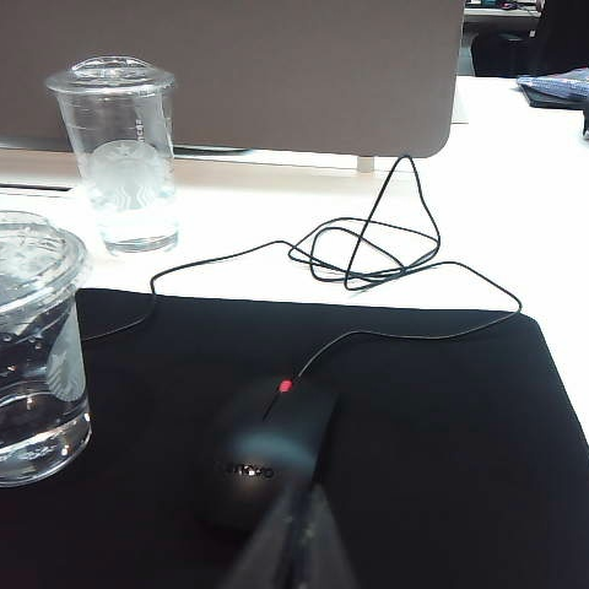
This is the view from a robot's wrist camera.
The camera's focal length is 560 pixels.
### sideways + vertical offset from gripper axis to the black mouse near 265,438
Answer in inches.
left: 1.5 in, then down: 4.7 in

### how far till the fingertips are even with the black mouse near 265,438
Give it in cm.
12.9 cm

